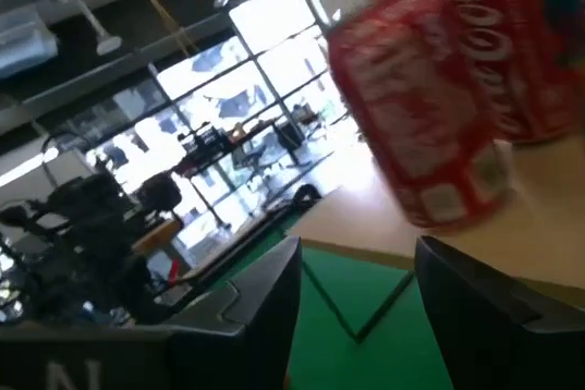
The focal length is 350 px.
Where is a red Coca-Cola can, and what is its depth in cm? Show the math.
Position in the image: (414, 96)
Edges: (364, 135), (480, 89)
Span in the image = √((480 − 364)² + (135 − 89)²) = 125 px
Physical span ≈ 6.4 cm
Depth = focal length × physical span ÷ span in the image = 350 × 6.4 ÷ 125 = 17.9 cm
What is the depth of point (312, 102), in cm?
395.0
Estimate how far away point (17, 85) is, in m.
3.01
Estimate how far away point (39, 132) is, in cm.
309.9
